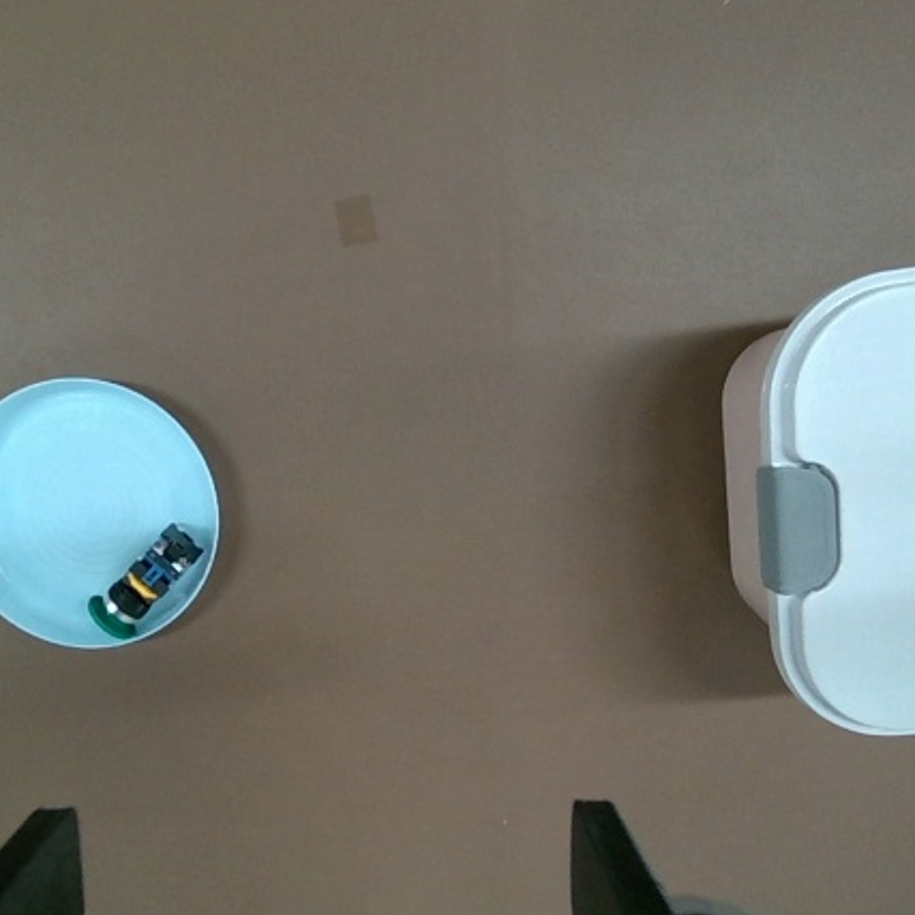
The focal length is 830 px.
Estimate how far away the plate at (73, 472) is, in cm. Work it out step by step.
Actual size ≈ 18.3 cm
Edges: (83, 380), (83, 648)
Size in the image = 648 − 380 = 268 px
Distance from the camera = focal length × actual size / size in the image = 830 × 18.3 / 268 = 56.7 cm
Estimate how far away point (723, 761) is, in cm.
58.9
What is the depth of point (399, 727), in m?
0.592
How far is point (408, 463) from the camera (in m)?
0.561
